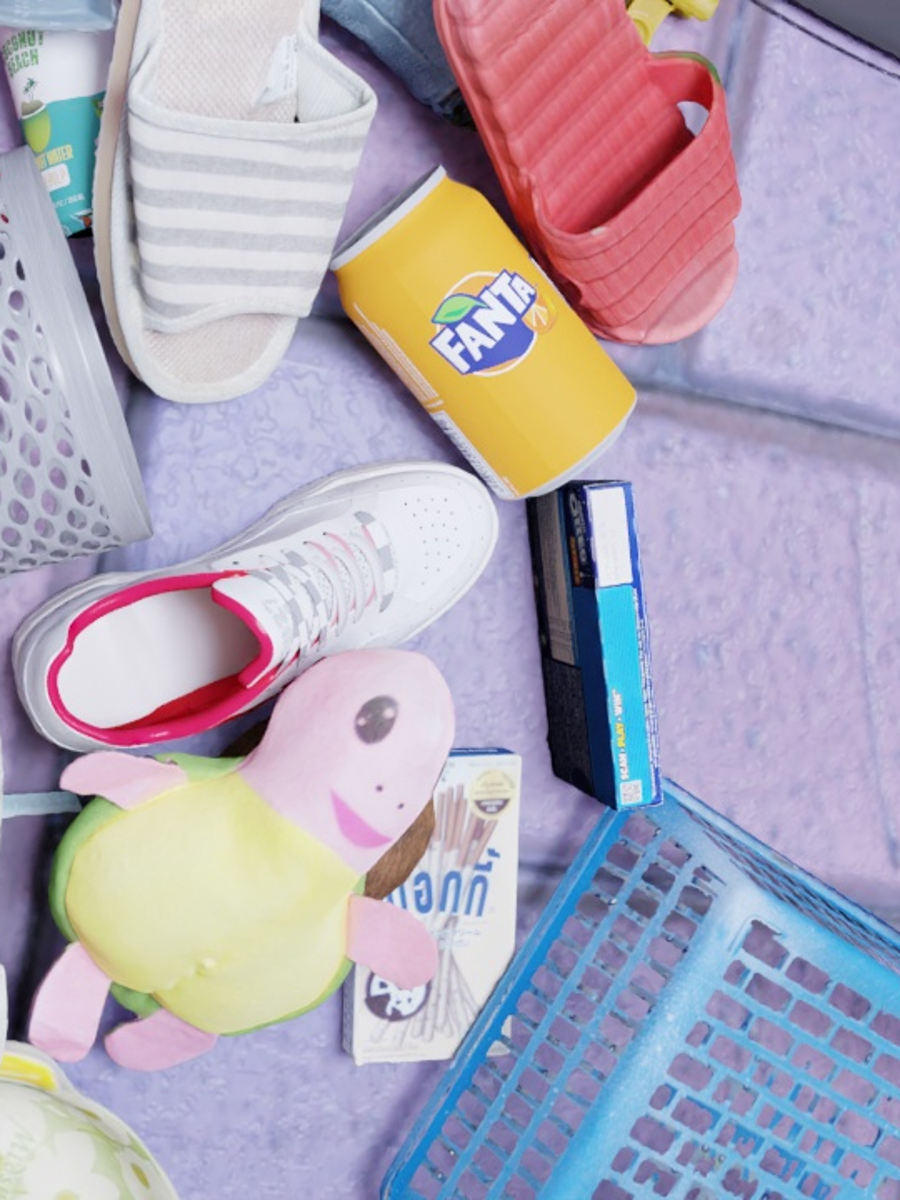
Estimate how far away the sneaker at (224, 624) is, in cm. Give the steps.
Edges: (21, 706), (494, 501)
Real size parallel to the image plane ≈ 22.7 cm
Apparent size = √((494 - 21)² + (706 - 501)²) = 516 px
Focal length ≈ 1530 px
Distance from the camera = focal length × real size / apparent size = 1530 × 22.7 / 516 = 67.3 cm
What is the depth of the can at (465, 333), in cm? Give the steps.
Edges: (381, 212), (587, 468)
Real size parallel to the image plane ≈ 14.9 cm
Apparent size = √((587 - 381)² + (468 - 212)²) = 329 px
Distance from the camera = focal length × real size / apparent size = 1530 × 14.9 / 329 = 69.3 cm
